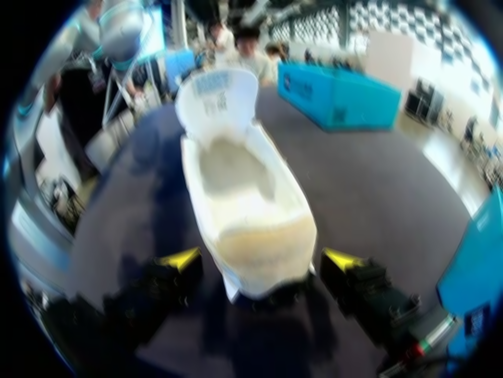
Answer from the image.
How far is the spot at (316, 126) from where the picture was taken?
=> 37.9 cm.
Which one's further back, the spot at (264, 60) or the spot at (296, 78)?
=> The spot at (264, 60).
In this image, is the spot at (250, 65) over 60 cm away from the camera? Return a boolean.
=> True
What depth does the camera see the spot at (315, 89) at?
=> 34.5 cm.
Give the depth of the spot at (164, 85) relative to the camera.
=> 302.2 cm.
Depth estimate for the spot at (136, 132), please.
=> 46.8 cm.
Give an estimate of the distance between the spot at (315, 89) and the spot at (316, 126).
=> 10.0 cm.
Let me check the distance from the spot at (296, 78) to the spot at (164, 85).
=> 444.6 cm.
